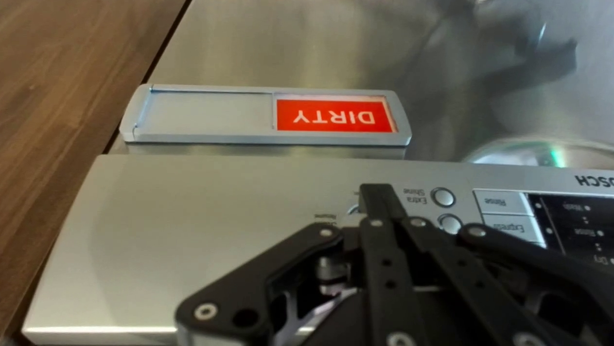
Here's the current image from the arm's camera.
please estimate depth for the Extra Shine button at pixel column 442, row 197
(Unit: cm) It's about 18.8 centimetres away.
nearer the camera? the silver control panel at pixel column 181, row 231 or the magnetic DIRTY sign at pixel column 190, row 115 The silver control panel.
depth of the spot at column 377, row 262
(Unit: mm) Around 98 millimetres.
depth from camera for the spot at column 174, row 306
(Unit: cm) Estimated at 14.8 centimetres.
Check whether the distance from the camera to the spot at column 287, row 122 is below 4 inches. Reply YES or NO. NO
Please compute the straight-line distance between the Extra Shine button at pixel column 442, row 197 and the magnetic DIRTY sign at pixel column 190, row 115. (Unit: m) My estimate is 0.157 metres.
